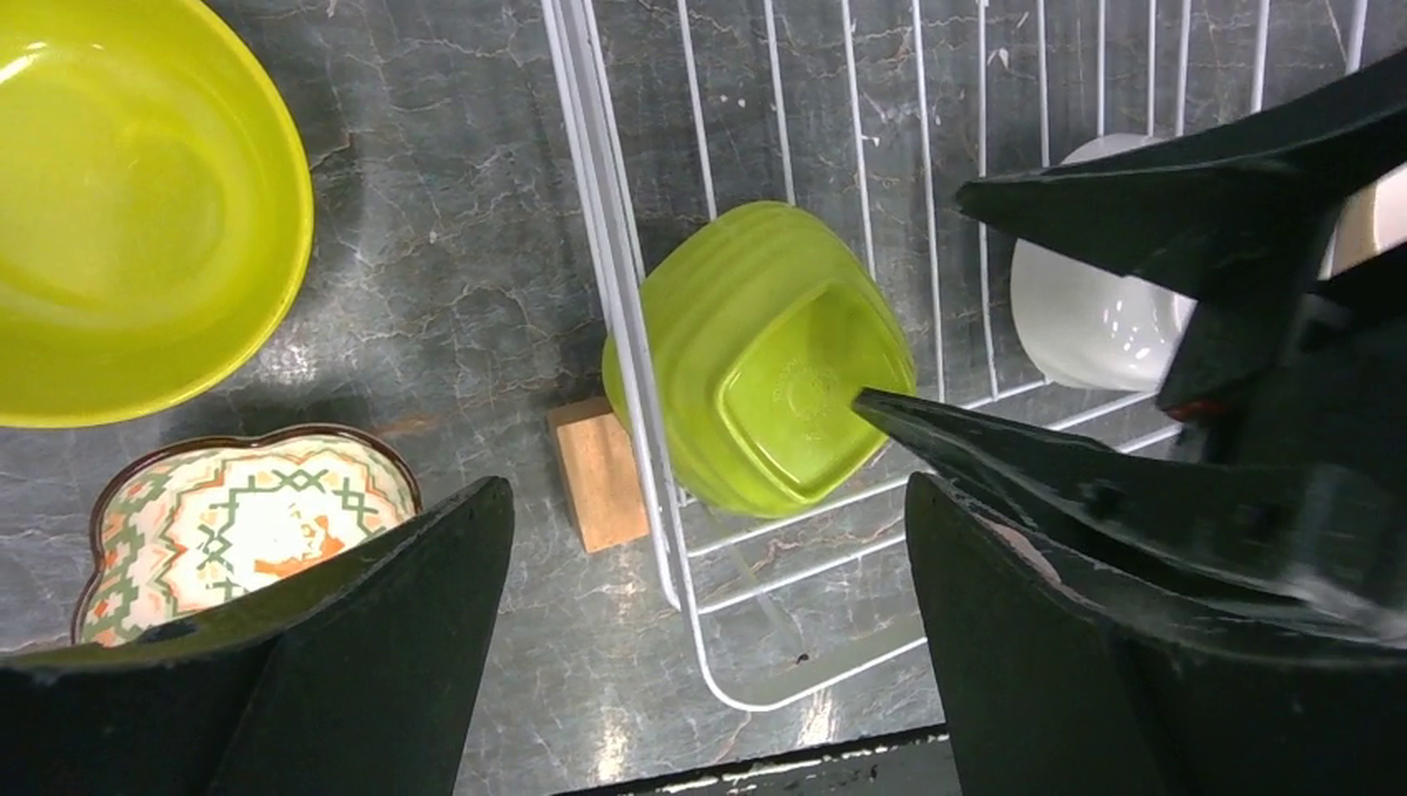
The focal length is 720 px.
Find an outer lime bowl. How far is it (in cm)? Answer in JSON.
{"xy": [774, 335], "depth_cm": 21.1}
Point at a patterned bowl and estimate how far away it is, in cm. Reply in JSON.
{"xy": [226, 509], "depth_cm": 22.7}
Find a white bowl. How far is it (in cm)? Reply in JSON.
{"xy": [1100, 322], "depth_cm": 27.5}
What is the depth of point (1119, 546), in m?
0.15
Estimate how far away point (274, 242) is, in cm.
19.8
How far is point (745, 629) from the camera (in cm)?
32.3
